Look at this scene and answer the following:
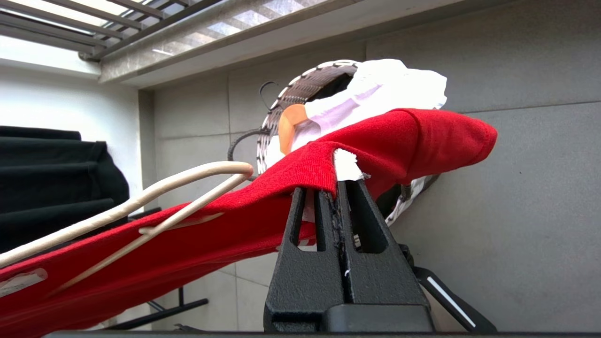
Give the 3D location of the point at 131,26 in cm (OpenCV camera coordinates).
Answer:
(-53.2, -44.5, 94.1)

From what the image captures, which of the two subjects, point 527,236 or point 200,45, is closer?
point 527,236

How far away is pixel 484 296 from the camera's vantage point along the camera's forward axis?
2.392ft

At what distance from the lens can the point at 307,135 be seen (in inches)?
25.07

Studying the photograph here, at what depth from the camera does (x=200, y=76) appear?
1286 millimetres

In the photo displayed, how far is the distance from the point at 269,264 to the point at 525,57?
1004 mm

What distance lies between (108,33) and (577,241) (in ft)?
4.635

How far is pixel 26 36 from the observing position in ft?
3.378

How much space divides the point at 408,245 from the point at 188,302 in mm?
1166

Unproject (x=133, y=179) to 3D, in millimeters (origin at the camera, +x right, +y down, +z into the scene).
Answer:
(-832, 52, 1496)

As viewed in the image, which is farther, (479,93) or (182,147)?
(182,147)

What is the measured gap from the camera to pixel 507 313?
702 millimetres

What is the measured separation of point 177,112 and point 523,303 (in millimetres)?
1448

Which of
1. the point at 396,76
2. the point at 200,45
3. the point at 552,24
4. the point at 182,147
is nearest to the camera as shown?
the point at 396,76

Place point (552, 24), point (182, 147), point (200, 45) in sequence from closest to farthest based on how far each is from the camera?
point (552, 24) → point (200, 45) → point (182, 147)

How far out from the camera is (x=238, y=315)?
4.200 feet

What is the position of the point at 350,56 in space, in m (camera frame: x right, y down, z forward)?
(0.142, -0.334, 0.896)

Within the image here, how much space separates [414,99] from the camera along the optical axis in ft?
1.468

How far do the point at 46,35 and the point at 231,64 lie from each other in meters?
0.633

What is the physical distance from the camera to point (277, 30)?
0.768 m

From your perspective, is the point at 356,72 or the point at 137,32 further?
the point at 137,32

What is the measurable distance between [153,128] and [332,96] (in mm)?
1260

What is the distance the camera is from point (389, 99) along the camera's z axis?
455 mm
